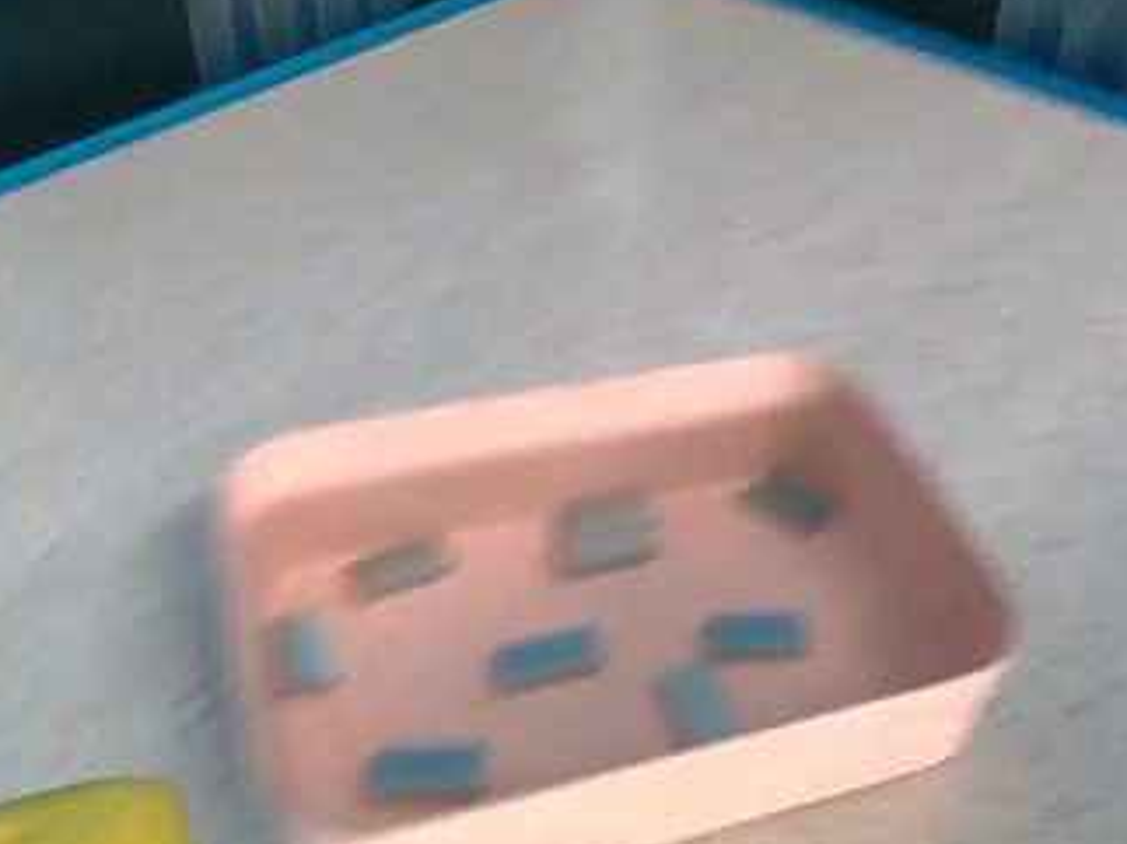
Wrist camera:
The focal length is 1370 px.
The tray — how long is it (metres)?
At full length, the tray measures close to 0.186 metres.
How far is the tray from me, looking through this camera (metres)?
The tray is at a depth of 0.300 metres.
